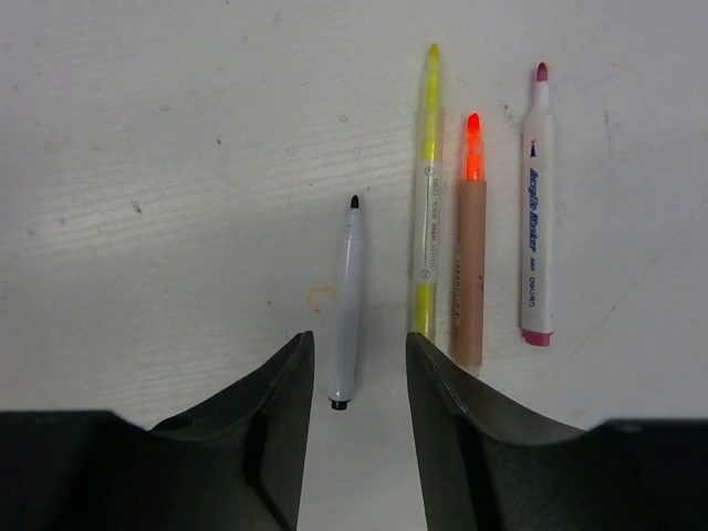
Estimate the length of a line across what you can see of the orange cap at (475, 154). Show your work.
Real span ≈ 2.6 cm
Edge pixels: (475, 113), (475, 179)
Span in pixels = 179 − 113 = 66 px
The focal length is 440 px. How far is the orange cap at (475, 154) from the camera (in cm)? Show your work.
Distance from the camera = focal length × real span / span in pixels = 440 × 2.6 / 66 = 17.3 cm
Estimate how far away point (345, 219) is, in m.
0.176
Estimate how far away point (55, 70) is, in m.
0.165
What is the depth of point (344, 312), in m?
0.179
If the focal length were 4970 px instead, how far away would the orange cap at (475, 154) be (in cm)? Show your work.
Distance from the camera = focal length × real span / span in pixels = 4970 × 2.6 / 66 = 195.8 cm
